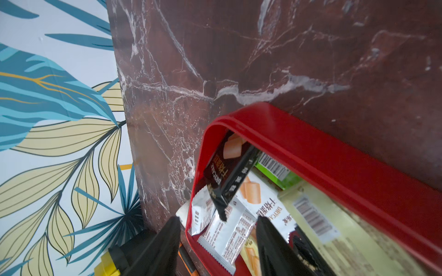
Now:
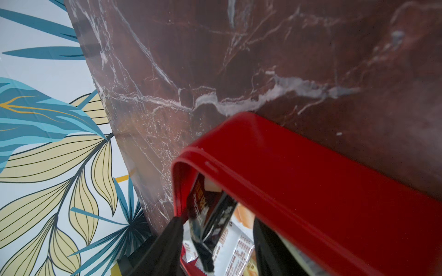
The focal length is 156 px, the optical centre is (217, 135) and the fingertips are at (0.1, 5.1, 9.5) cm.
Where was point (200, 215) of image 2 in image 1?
[219, 177]
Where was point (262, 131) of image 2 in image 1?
[275, 115]
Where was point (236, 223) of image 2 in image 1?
[241, 200]
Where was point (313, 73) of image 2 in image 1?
[317, 73]
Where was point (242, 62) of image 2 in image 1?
[264, 62]
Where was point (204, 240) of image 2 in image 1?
[222, 194]
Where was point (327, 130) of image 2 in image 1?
[325, 117]
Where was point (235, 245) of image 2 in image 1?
[237, 222]
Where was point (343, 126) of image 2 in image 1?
[337, 114]
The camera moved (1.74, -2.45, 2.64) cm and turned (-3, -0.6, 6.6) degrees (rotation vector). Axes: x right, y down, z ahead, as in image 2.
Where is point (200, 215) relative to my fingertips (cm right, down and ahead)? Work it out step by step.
In image 1: (219, 177)
Lens distortion: small
Without the rotation = (219, 177) rotated by (3, 0.6, -6.6) degrees = (225, 168)
Disparity in y = 168 - 215 = -47 px
Pixels from centre = 168 - 135 = 33 px
Depth = (focal length × move down - pixels from centre × move ahead) / disparity = (156 × (-2.45) - 33 × 2.64) / (-47) = (-382.2 - 87.12) / (-47) = -469.32 / (-47) = 10.0 cm
Right of the camera ≈ -1.1 cm
Down from the camera ≈ 4.8 cm
Offset = (right, down, depth) - fingertips = (-1.1, 4.8, 10.0) - (0.1, 5.1, 9.5) = (-1.2, -0.3, 0.5) cm
Is that point where the fingertips would close? maybe
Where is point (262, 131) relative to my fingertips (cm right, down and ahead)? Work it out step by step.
In image 1: (275, 115)
Lens distortion: small
Without the rotation = (275, 115) rotated by (3, 0.6, -6.6) degrees = (274, 100)
Disparity in y = 100 - 131 = -31 px
Pixels from centre = 100 - 135 = -35 px
Depth = (focal length × move down - pixels from centre × move ahead) / disparity = (156 × (-2.45) - (-35) × 2.64) / (-31) = (-382.2 - (-92.4)) / (-31) = -289.8 / (-31) = 9.3 cm
Right of the camera = (x - centre x) × depth / focal length = (262 - 217) × 9.3 / 156 = 2.7 cm
Down from the camera = (y - centre y) × depth / focal length = (131 - 135) × 9.3 / 156 = -0.2 cm
Offset = (right, down, depth) - fingertips = (2.7, -0.2, 9.3) - (0.1, 5.1, 9.5) = (2.6, -5.3, -0.2) cm
Is that point where the fingertips would close? no
